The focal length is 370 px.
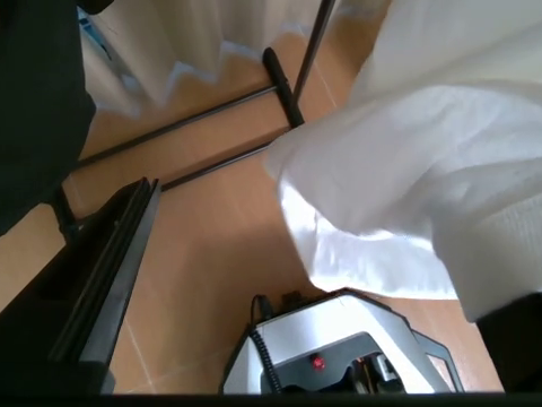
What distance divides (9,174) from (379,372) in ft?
3.002

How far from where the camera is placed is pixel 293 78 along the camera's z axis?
118.6 centimetres

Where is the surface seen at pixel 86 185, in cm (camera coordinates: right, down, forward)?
(-56.2, -5.4, 111.7)

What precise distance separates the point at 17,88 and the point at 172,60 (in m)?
0.856

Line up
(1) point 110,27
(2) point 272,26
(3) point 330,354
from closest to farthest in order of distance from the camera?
(1) point 110,27
(3) point 330,354
(2) point 272,26

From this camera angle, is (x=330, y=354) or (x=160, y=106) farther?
(x=160, y=106)

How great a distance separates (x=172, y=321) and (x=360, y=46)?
1.052 m

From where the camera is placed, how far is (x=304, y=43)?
120.4 centimetres

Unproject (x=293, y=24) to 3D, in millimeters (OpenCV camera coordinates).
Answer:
(71, -570, 1173)

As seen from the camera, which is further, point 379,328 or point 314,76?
point 314,76

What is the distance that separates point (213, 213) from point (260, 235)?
15.7cm

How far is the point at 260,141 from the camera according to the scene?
1159 millimetres

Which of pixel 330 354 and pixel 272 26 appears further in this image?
pixel 272 26

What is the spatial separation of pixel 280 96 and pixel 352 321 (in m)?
0.702

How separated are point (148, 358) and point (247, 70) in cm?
93.4

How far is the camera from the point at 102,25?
0.705m

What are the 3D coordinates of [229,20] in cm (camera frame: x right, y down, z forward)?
(-11.5, -51.1, 103.0)

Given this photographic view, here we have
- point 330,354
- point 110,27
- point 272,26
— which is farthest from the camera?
point 272,26

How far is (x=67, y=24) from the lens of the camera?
0.354 meters

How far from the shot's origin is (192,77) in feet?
3.858

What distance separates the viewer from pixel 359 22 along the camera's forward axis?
1.225 meters

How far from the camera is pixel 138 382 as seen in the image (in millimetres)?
1063

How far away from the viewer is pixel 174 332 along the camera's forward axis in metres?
1.086
